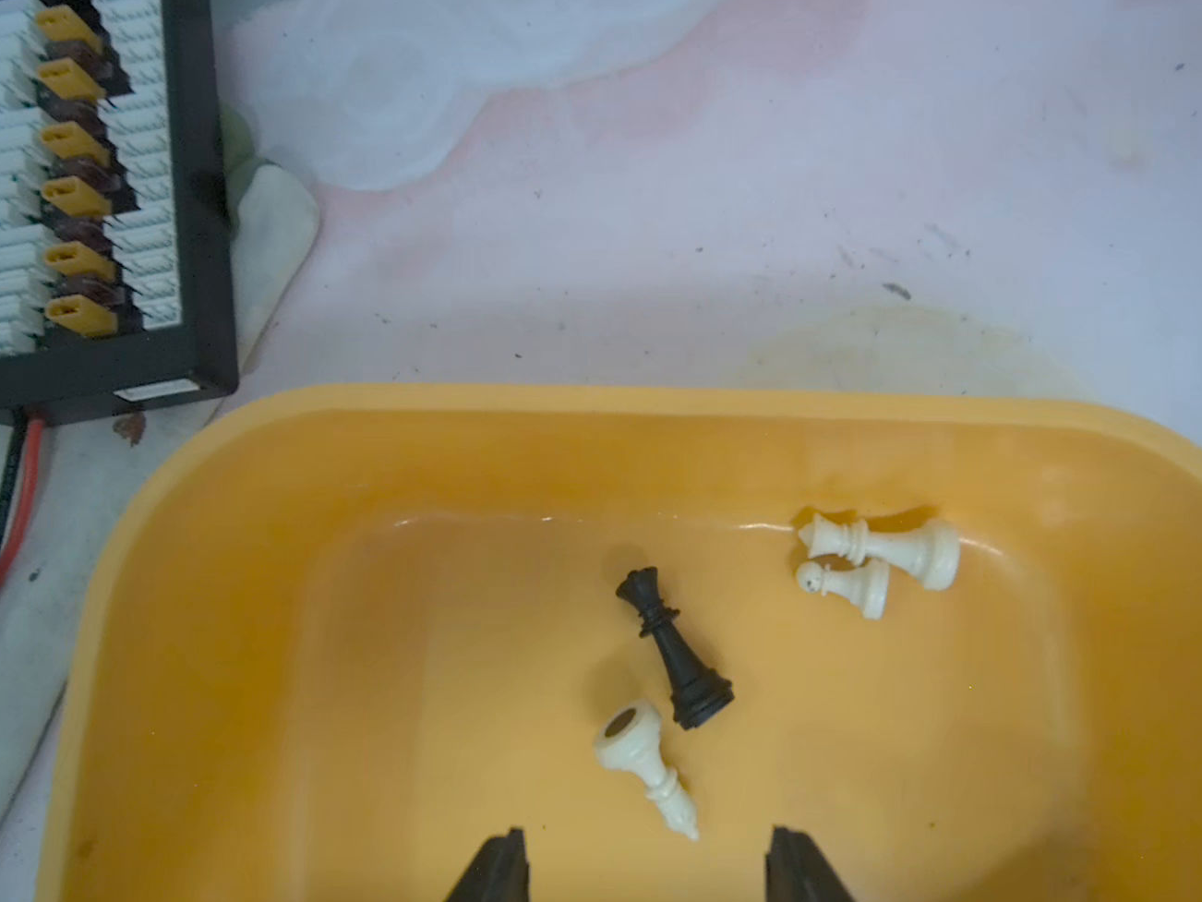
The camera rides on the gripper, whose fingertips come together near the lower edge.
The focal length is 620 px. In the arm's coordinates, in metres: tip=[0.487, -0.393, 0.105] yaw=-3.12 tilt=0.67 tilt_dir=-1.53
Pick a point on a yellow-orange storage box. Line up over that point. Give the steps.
Yellow-orange storage box: pixel (636, 400)
Where the gripper would land: (652, 780)
Gap right in the picture ~ -0.002 m
Gap up in the picture ~ 0.079 m
Picture right, in the arm's axes = (cos(yaw), sin(yaw)) = (cos(-3.12), sin(-3.12)) = (-1.000, -0.022)
Picture up, in the arm's axes = (-sin(yaw), cos(yaw)) = (0.022, -1.000)
Move = gap right * picture right + gap up * picture up = -0.002 * (-1.000, -0.022) + 0.079 * (0.022, -1.000) = (0.004, -0.079) m
Goal = tip + move = (0.487, -0.393) + (0.004, -0.079) = (0.491, -0.472) m
Distance to move = sqrt(0.004**2 + (-0.079)**2) = 0.079 m
Already lined up (within 0.02 m)? 0.079 >= 0.02, so no
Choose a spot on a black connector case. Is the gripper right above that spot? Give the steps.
Black connector case: pixel (79, 193)
Where the gripper would land: (652, 780)
Gap right in the picture ~ -0.159 m
Gap up in the picture ~ 0.150 m
Picture right, in the arm's axes = (cos(yaw), sin(yaw)) = (cos(-3.12), sin(-3.12)) = (-1.000, -0.022)
Picture up, in the arm's axes = (-sin(yaw), cos(yaw)) = (0.022, -1.000)
Move = gap right * picture right + gap up * picture up = -0.159 * (-1.000, -0.022) + 0.150 * (0.022, -1.000) = (0.162, -0.147) m
Goal = tip + move = (0.487, -0.393) + (0.162, -0.147) = (0.649, -0.540) m
Distance to move = sqrt(0.162**2 + (-0.147)**2) = 0.219 m
Lined up (within 0.02 m)? 0.219 >= 0.02, so no
